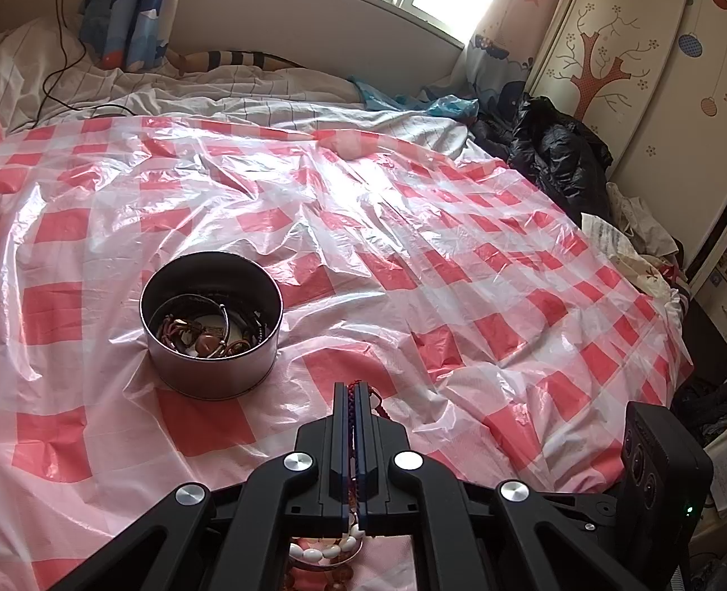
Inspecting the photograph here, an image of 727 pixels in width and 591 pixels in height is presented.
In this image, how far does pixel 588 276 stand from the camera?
590mm

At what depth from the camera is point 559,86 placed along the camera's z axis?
134.4cm

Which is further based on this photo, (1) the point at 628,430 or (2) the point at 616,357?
(2) the point at 616,357

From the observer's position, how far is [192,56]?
710 mm

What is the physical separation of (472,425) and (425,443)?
46 mm

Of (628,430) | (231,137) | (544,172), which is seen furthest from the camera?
(544,172)

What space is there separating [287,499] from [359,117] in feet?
2.830

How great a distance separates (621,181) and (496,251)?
1293mm

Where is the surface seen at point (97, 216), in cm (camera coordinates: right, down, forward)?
(-25.8, -8.0, 25.9)

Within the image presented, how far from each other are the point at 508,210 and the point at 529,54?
3.130ft

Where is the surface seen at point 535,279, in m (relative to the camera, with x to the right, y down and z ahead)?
(0.257, -0.026, 0.472)

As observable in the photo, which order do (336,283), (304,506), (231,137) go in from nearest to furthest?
(304,506) → (336,283) → (231,137)

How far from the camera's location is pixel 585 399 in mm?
303

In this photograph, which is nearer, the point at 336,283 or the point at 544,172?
the point at 336,283

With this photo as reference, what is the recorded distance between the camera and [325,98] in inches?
34.76

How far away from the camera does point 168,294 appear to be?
221 mm

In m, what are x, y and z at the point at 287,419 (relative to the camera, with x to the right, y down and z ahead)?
(-0.048, 0.079, 0.206)

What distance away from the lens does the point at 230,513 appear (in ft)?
0.209

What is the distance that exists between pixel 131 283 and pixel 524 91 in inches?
60.82

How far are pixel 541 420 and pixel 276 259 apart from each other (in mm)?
286

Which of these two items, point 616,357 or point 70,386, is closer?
point 70,386

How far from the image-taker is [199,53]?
0.761 meters

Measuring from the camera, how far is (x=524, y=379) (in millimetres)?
313
